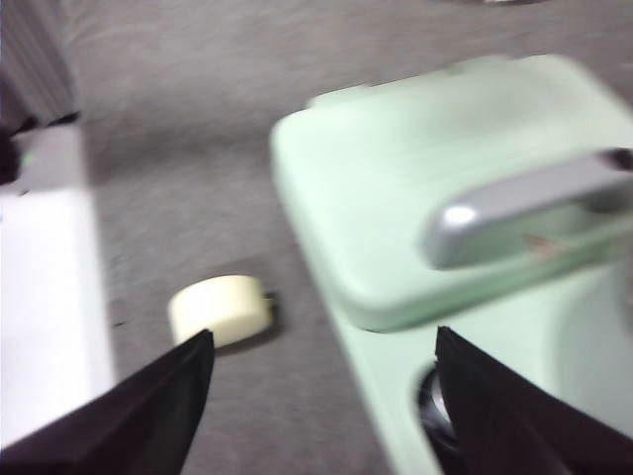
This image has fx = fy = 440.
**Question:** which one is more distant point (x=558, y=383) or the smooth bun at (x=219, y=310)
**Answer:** Probably the smooth bun at (x=219, y=310).

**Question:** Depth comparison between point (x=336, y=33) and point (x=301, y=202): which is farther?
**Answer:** The more distant is point (x=336, y=33).

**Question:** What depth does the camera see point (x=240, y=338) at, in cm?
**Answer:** Its depth is about 30.9 cm.

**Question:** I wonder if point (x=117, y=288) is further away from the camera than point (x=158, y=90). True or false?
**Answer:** false

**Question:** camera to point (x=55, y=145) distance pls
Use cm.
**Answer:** 41.7 cm from the camera.

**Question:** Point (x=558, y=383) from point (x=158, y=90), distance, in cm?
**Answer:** Somewhere around 43.5 cm.

